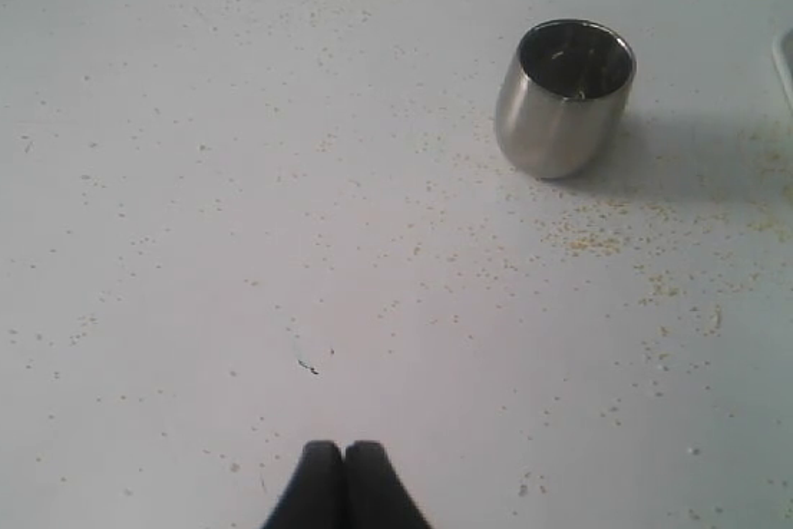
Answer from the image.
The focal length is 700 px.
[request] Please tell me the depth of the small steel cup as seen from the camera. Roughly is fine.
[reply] about 45 cm
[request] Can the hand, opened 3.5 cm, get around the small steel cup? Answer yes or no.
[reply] no
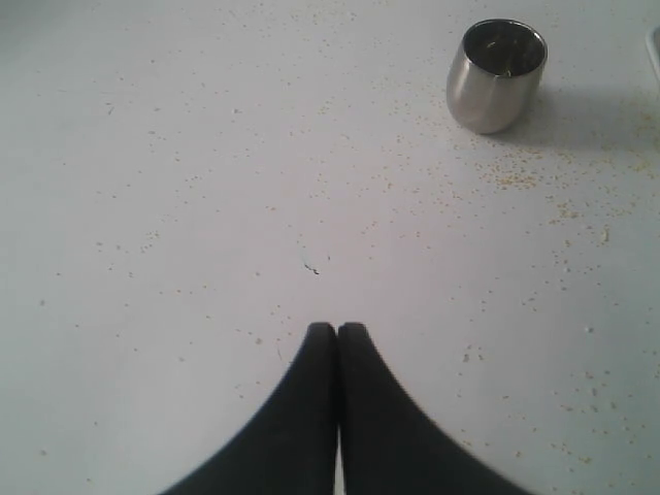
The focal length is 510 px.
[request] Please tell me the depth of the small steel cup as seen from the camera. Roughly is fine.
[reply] about 39 cm
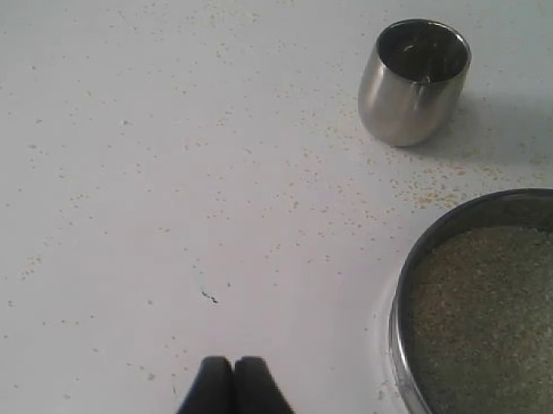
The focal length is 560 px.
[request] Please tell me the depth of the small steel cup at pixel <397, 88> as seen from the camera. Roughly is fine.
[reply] about 40 cm
